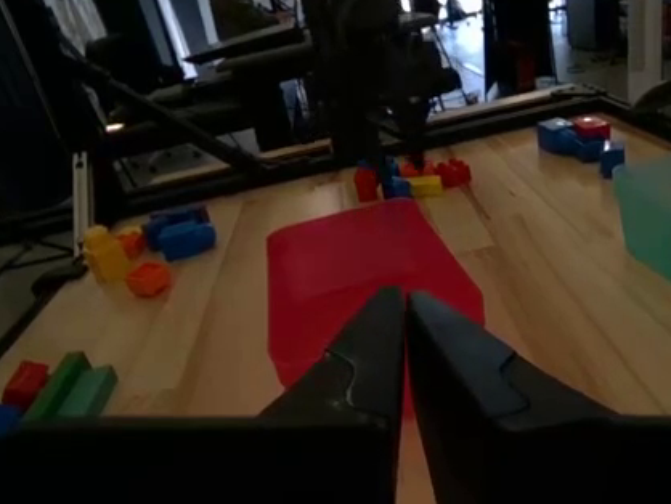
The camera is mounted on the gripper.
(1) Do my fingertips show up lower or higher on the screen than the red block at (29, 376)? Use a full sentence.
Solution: In the picture, the fingertips appear higher than the red block at (29, 376).
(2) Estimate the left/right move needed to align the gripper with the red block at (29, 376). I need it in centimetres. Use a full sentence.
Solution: The off-center distance of the red block at (29, 376) from the gripper centerline is 25.6 centimetres left.
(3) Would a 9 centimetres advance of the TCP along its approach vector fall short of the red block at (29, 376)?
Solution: Yes.
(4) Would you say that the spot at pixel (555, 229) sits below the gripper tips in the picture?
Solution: No.
